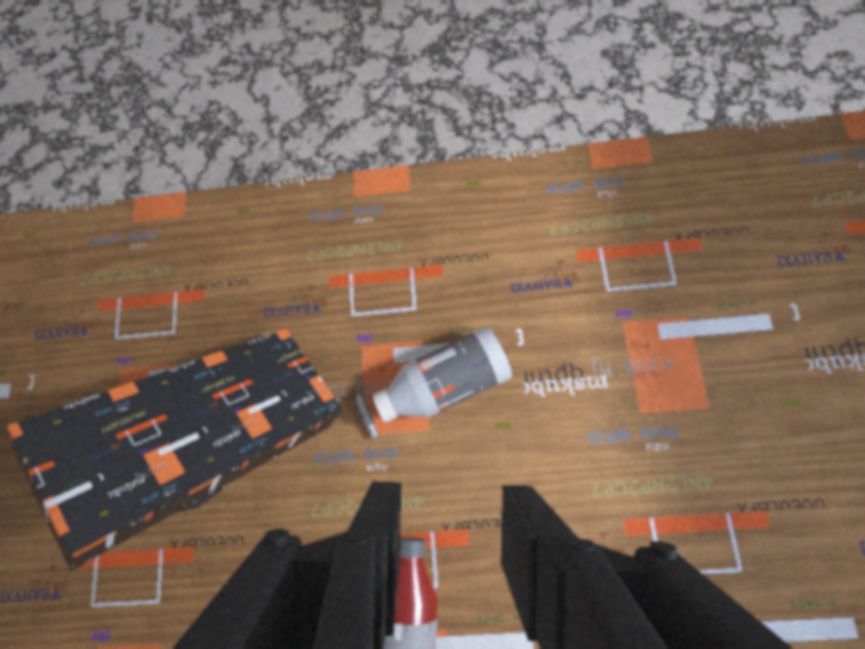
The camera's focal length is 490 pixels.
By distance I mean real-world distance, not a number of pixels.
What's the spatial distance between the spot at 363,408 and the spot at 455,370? 10.9cm
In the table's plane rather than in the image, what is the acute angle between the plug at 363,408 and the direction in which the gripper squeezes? 63 degrees
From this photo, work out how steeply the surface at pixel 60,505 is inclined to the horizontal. 40 degrees
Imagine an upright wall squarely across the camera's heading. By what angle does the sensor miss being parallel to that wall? 75 degrees
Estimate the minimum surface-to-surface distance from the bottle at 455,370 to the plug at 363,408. 1.4cm
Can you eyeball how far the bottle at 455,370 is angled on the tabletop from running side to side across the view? 25 degrees
